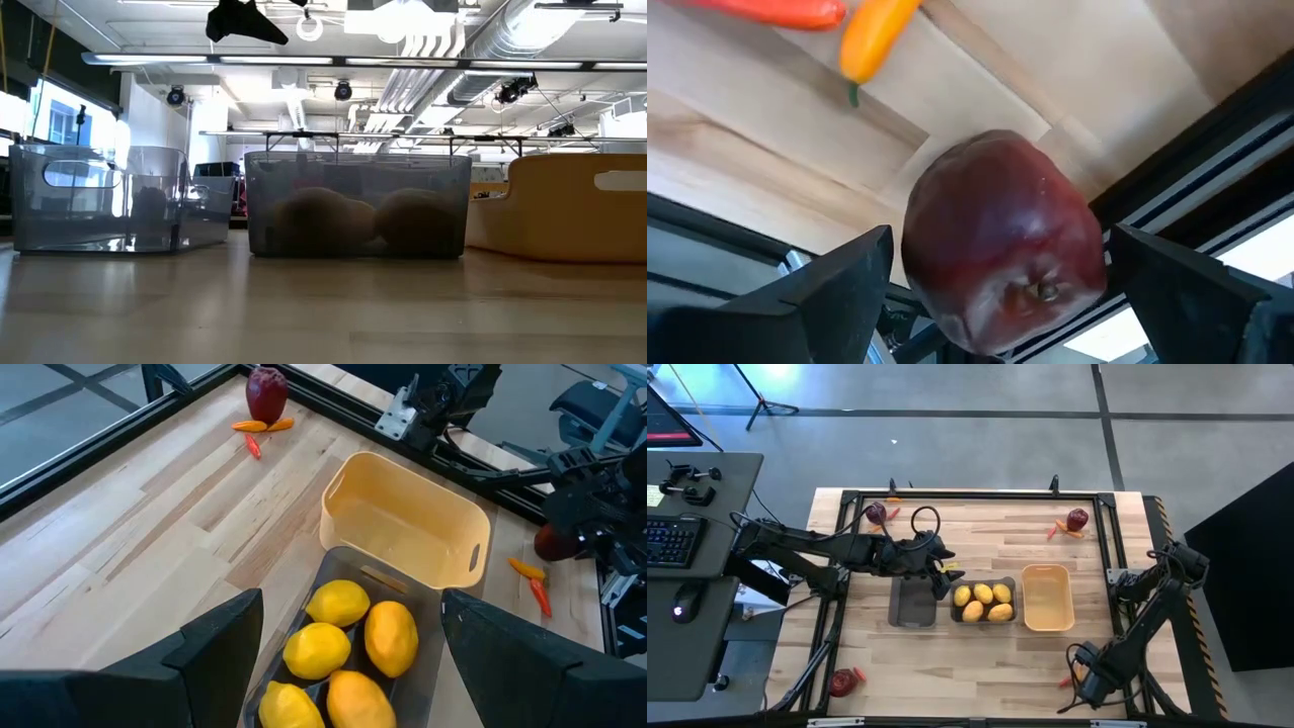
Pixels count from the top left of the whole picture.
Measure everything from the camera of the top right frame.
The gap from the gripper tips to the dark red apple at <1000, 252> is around 19 mm.
